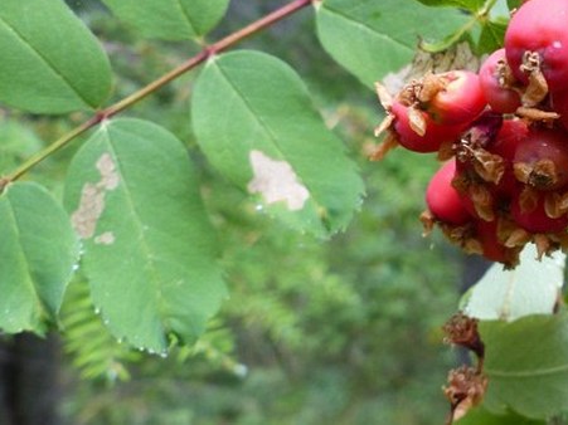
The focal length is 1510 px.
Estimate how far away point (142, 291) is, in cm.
19.8
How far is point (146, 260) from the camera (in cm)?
20.0
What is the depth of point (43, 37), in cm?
20.9
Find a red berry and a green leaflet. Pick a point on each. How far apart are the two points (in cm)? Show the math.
Red berry: at (553, 38), depth ≈ 16.2 cm
Green leaflet: at (145, 235), depth ≈ 20.1 cm
Gap across the image ≈ 5.7 cm
Depth gap = 20.1 - 16.2 = 3.9 cm
Straight-line distance = sqrt(gap across the image^2 + depth gap^2) = sqrt(5.7^2 + 3.9^2) = 6.9 cm
